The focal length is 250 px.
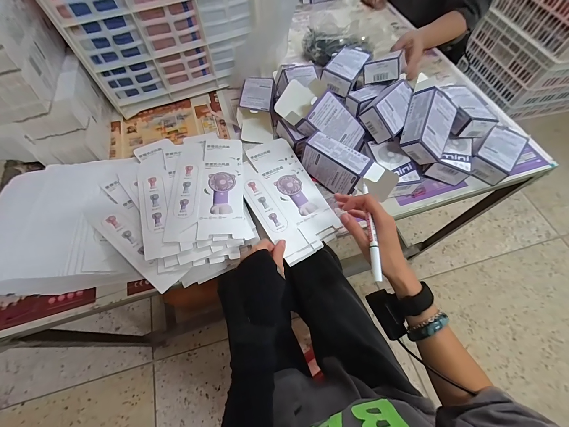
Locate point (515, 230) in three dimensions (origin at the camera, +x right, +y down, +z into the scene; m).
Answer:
(1.214, 0.087, 1.313)

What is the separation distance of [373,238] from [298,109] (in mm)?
335

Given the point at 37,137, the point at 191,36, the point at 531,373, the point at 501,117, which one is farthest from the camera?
the point at 531,373

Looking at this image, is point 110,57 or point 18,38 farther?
point 110,57

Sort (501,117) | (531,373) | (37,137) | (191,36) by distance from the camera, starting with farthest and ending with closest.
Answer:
(531,373), (501,117), (191,36), (37,137)

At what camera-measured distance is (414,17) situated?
0.86 m

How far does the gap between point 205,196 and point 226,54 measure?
389 mm

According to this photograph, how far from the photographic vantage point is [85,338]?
643 millimetres

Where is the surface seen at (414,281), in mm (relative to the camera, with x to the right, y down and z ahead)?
(189, 98, 362)

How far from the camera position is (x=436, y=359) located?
13.46 inches

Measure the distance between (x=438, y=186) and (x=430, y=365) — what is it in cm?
37.0

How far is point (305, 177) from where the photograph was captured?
52.1 cm

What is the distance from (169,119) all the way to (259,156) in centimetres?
29.4

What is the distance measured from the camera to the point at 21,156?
19.31 inches

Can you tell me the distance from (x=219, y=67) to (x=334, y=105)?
0.32 meters

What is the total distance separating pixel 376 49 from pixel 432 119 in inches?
19.07

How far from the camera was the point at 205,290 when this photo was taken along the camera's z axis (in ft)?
3.01

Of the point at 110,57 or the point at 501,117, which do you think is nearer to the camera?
the point at 110,57

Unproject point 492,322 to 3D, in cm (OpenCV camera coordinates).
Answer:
(90.1, 47.3, 107.9)

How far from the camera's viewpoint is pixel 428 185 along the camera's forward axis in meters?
0.56

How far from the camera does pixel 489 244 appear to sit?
1.26 m

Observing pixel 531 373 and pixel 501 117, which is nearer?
pixel 501 117

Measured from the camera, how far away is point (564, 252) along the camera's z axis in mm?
1238
